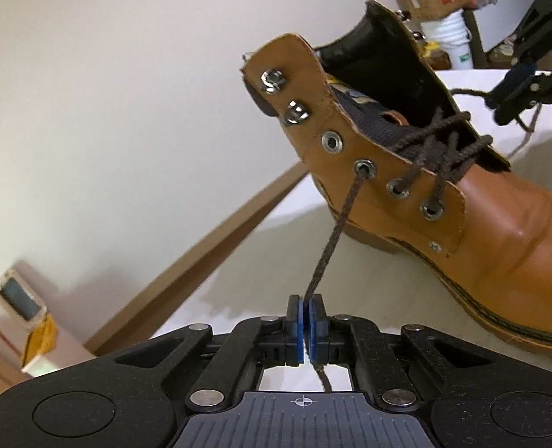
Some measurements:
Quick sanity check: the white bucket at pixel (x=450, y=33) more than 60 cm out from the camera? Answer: yes
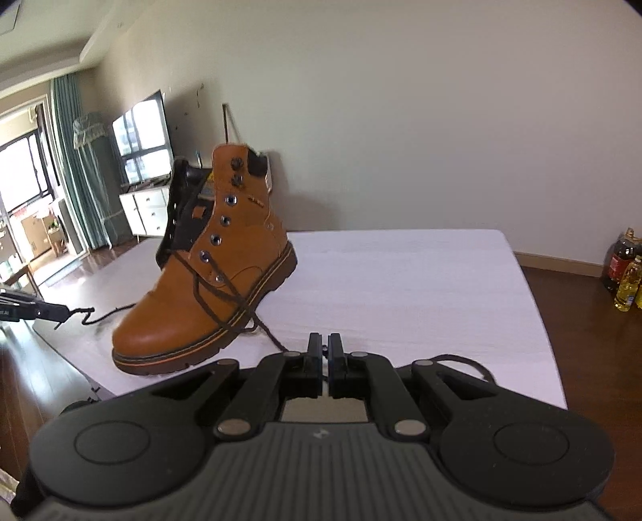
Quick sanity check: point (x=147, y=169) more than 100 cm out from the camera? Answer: yes
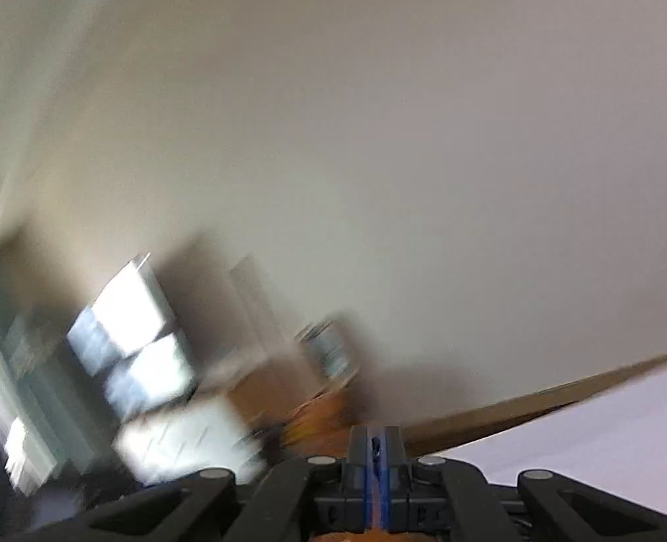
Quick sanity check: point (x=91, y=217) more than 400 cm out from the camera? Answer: no
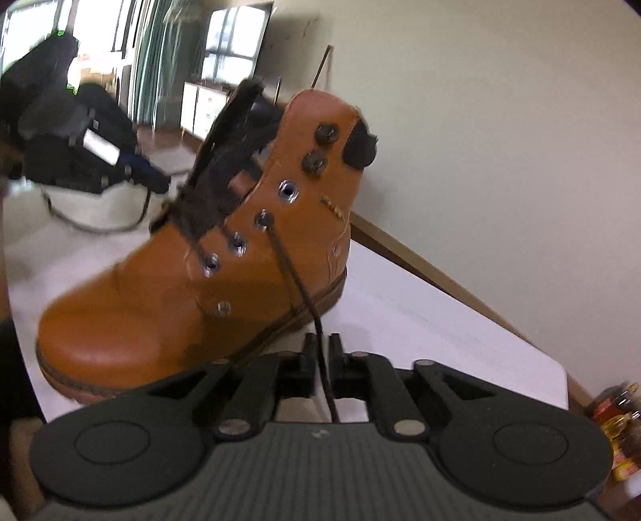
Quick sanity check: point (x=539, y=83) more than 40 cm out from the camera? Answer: yes
